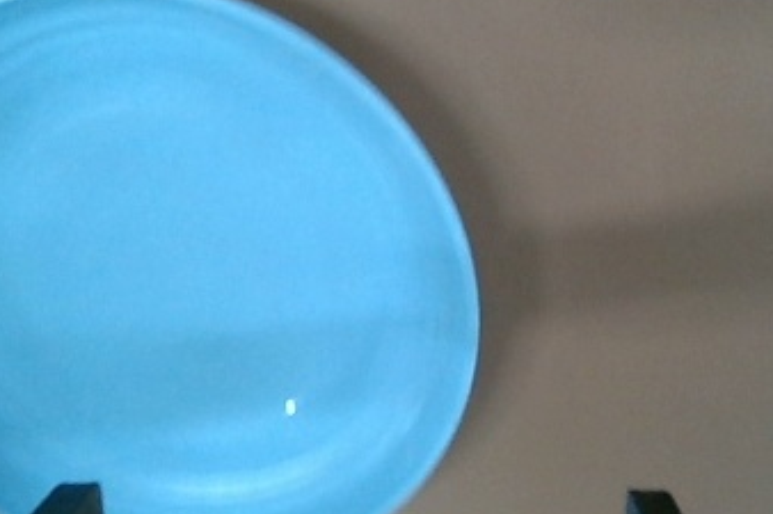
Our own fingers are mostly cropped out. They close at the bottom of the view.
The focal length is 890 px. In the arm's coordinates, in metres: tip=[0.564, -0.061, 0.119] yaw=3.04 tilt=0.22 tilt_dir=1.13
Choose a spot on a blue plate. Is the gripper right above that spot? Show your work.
Blue plate: pixel (138, 247)
Where the gripper would land: (416, 277)
Gap right in the image ≈ -0.087 m
Gap up in the image ≈ 0.005 m
Image right, in the arm's axes = (cos(yaw), sin(yaw)) = (cos(3.04), sin(3.04)) = (-0.995, 0.101)
Image up, in the arm's axes = (-sin(yaw), cos(yaw)) = (-0.101, -0.995)
Move = gap right × image right + gap up × image up = -0.087 × (-0.995, 0.101) + 0.005 × (-0.101, -0.995) = (0.086, -0.014) m
Target = tip + move = (0.564, -0.061) + (0.086, -0.014) = (0.650, -0.075) m
Length of the move = √(0.086² + (-0.014)²) = 0.087 m
Lined up (within 0.02 m)? 0.087 ≥ 0.02, so no
